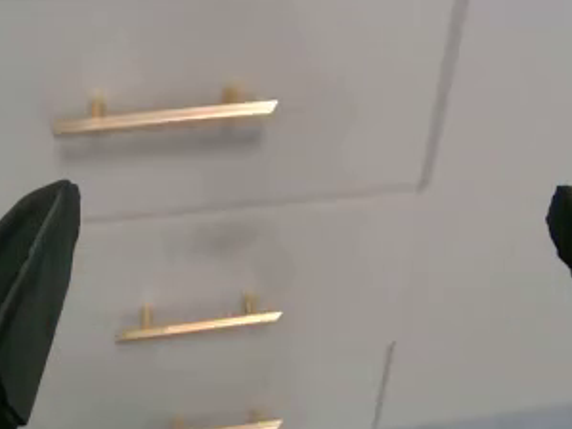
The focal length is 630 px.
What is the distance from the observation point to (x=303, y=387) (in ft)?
2.370

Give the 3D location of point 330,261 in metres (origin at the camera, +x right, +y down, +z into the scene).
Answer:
(0.040, 0.044, 0.580)

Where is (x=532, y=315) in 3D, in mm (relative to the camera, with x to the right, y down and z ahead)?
(278, 114, 708)

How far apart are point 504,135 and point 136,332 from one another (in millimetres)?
368

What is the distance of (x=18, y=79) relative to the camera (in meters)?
0.405

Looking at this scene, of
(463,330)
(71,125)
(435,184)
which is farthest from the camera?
(463,330)

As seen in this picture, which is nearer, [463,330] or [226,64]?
[226,64]

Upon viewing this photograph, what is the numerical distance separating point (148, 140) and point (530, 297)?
45.5cm

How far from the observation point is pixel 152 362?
2.102ft

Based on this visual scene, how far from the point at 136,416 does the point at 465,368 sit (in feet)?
1.298

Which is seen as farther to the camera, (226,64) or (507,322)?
(507,322)

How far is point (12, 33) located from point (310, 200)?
25.8cm

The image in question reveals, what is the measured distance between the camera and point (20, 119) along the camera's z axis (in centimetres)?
42.6

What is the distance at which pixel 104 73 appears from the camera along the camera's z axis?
413 millimetres

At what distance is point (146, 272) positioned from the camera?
0.549 metres

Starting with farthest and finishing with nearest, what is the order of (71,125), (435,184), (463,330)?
(463,330) > (435,184) > (71,125)

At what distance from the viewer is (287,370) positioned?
2.268ft

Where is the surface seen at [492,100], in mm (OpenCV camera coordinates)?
(158, -87, 483)

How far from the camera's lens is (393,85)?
1.504ft

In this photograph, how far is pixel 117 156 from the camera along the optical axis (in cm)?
46.1

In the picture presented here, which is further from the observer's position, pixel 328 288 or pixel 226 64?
pixel 328 288

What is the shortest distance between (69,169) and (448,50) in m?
0.289

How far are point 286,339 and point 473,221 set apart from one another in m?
0.225
